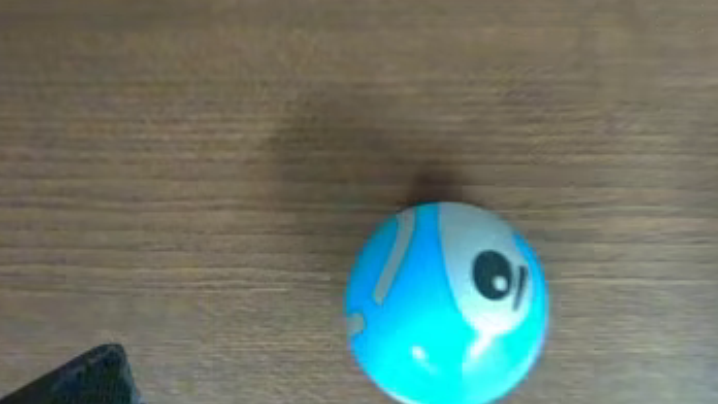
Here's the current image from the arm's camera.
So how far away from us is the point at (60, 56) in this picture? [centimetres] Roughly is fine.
Looks like 25 centimetres.

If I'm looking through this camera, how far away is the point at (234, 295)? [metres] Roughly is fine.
It's roughly 0.25 metres from the lens.

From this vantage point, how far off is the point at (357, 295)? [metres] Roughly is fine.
It's roughly 0.19 metres from the lens.

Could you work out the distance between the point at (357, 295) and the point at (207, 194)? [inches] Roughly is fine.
It's about 3 inches.

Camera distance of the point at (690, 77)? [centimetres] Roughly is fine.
22 centimetres.

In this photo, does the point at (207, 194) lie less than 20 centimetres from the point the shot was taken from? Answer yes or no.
no

